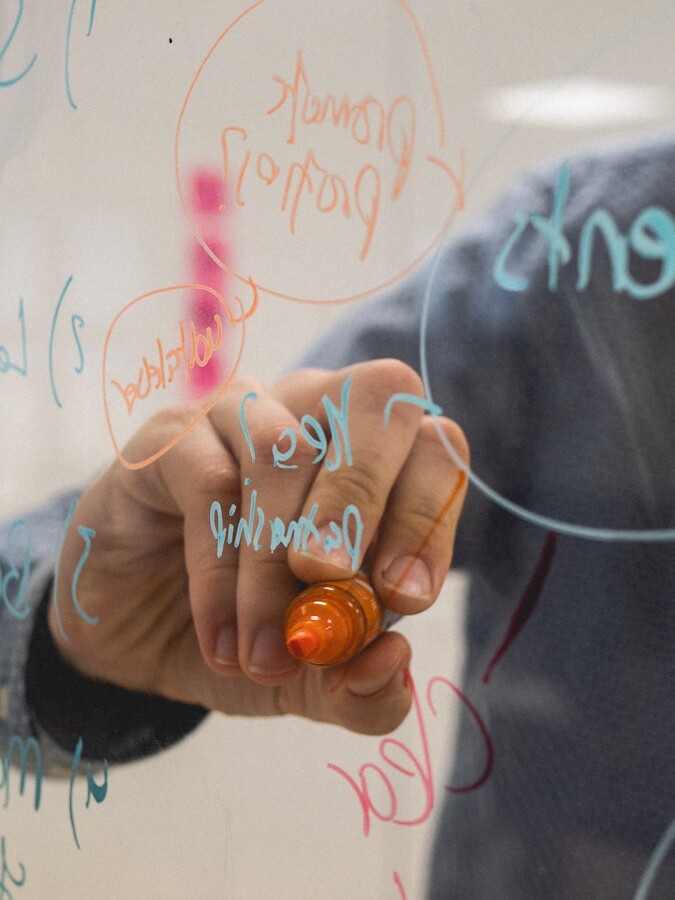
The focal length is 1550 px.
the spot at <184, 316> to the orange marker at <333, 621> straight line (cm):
9.7
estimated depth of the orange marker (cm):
34.8
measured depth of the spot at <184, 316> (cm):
39.9
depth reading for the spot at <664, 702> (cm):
32.1
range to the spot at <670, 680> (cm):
32.0
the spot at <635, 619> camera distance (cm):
32.2
